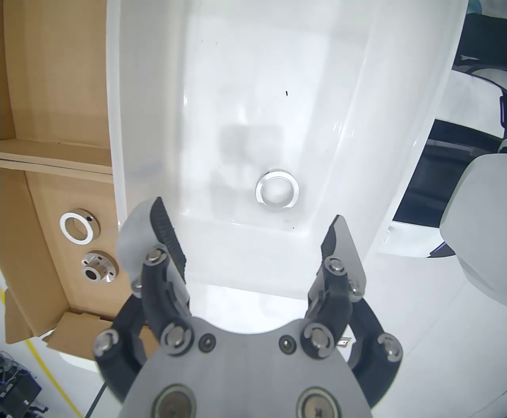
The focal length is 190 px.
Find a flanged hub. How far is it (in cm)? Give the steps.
Position in the image: (97, 268)
Endpoints: (100, 251), (100, 282)
Span in the image = 282 - 251 = 31 px
Actual span ≈ 4.6 cm
Depth = focal length * actual span / span in the image = 190 * 4.6 / 31 = 28.2 cm
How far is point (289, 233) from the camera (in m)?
0.25
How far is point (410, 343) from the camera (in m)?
1.35
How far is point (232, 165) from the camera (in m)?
0.22
